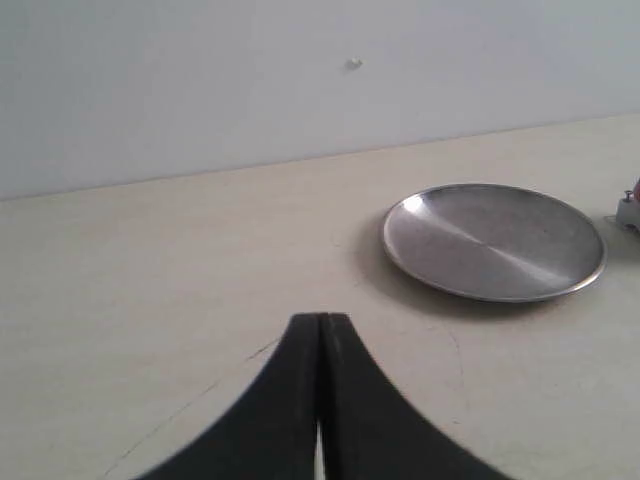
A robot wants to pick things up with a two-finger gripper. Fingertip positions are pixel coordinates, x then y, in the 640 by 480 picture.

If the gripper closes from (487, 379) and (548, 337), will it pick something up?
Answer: No

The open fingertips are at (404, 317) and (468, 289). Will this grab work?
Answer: No

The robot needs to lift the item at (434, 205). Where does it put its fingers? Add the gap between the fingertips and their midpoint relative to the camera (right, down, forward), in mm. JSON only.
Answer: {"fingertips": [[381, 285], [448, 263]], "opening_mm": 68, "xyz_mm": [86, 50, 439]}

